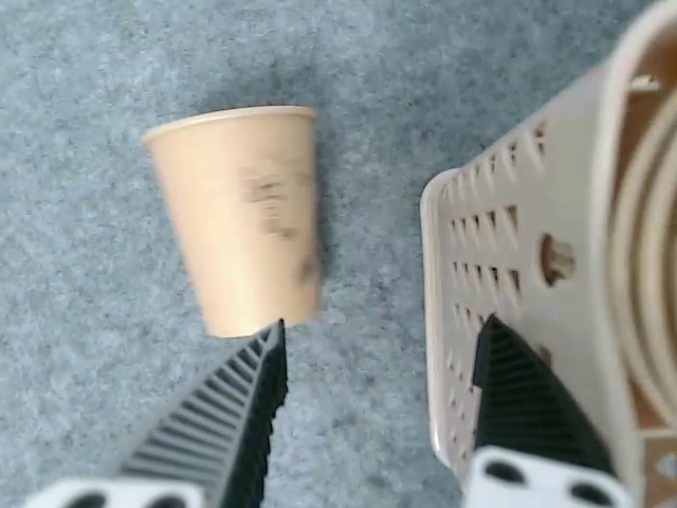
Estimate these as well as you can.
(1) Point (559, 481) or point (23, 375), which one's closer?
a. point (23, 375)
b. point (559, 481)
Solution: b
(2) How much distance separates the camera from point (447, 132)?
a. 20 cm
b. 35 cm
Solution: a
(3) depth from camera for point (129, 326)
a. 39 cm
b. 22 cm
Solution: b
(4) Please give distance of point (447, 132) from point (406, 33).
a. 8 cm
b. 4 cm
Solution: b
